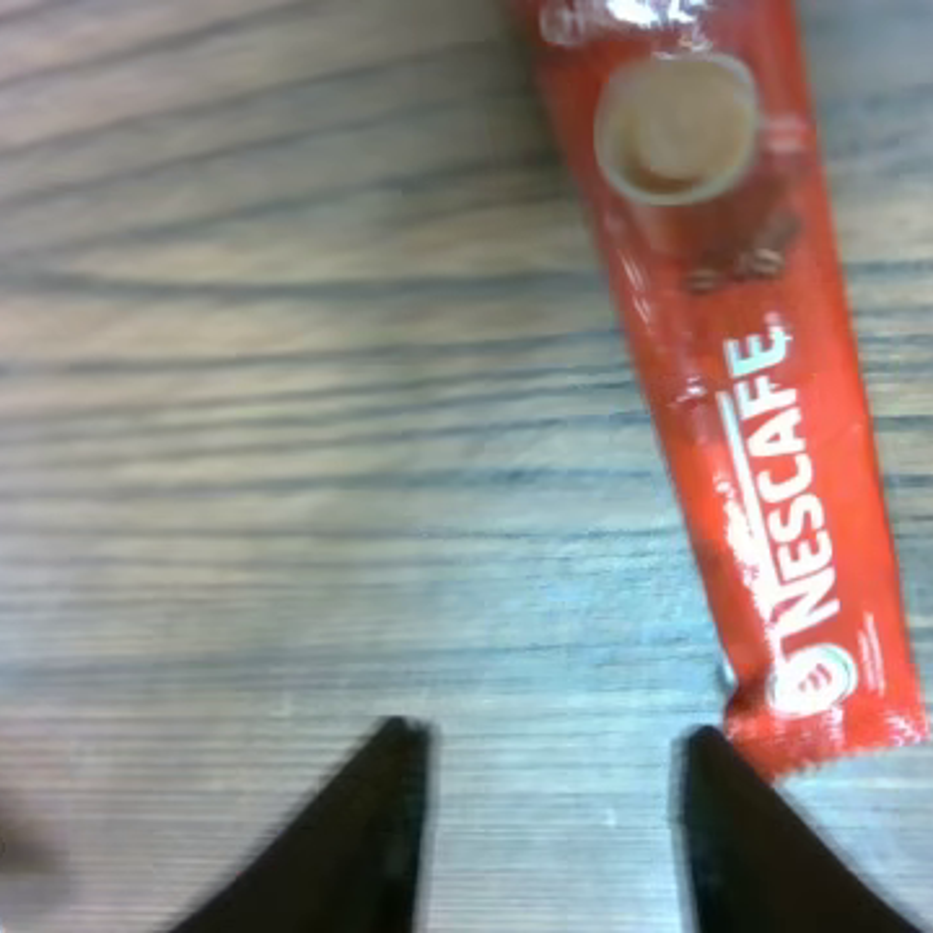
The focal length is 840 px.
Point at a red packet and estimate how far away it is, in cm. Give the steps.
Position in the image: (675, 89)
Endpoints: (645, 391), (849, 331)
Apparent size = sqrt((849 - 645)**2 + (391 - 331)**2) = 213 px
Real size ~ 2.7 cm
Depth = focal length * real size / apparent size = 840 * 2.7 / 213 = 10.6 cm
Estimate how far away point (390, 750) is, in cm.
8.4
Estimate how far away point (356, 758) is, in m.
0.082
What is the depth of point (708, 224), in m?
0.101
